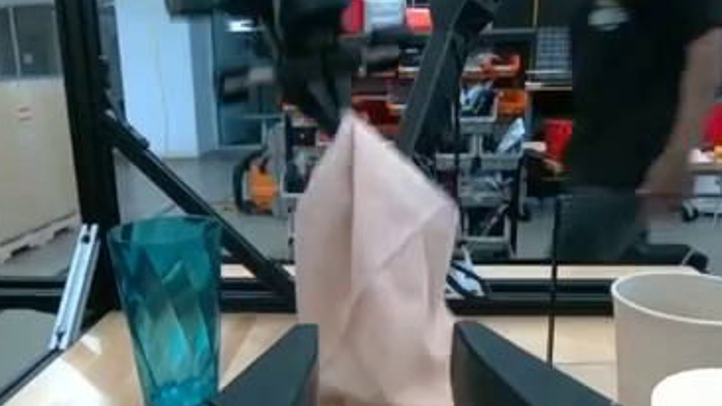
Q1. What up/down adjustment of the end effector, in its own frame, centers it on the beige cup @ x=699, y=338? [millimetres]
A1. 97 millimetres down.

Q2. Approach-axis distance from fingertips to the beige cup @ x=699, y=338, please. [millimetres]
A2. Around 175 millimetres.

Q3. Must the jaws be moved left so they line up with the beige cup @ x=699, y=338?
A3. No.

